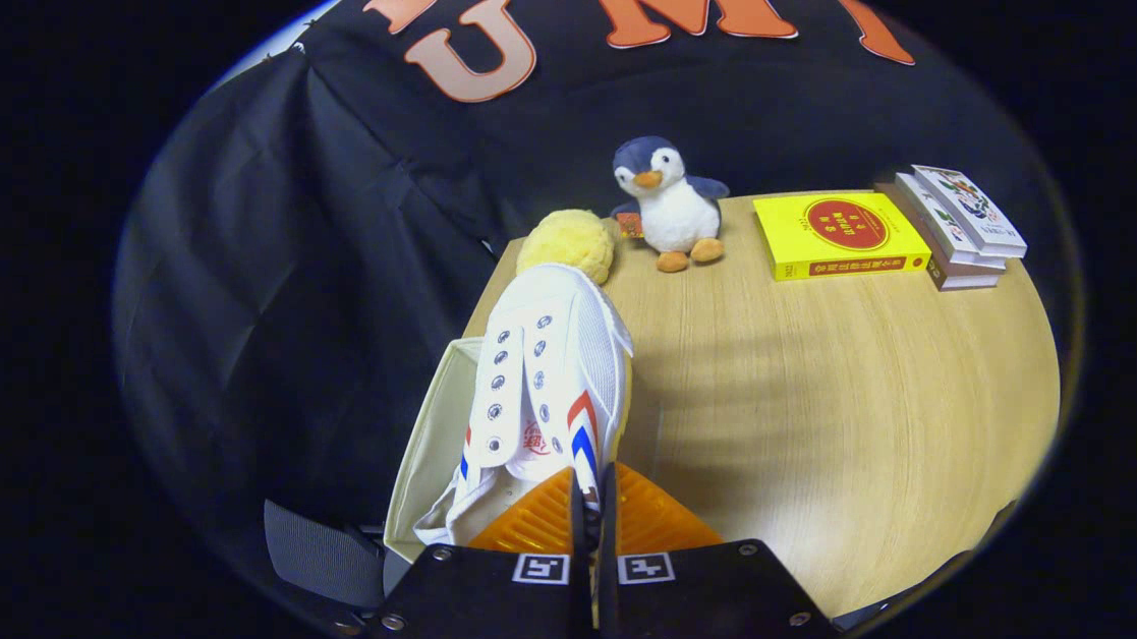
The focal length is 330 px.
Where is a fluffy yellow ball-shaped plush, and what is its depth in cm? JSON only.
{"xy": [566, 244], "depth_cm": 47.5}
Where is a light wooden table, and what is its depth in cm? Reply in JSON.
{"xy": [826, 398], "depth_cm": 29.7}
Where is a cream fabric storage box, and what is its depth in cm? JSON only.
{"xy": [430, 451], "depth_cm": 29.2}
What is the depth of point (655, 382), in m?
0.40
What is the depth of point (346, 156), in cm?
59.7
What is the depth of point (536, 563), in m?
0.06
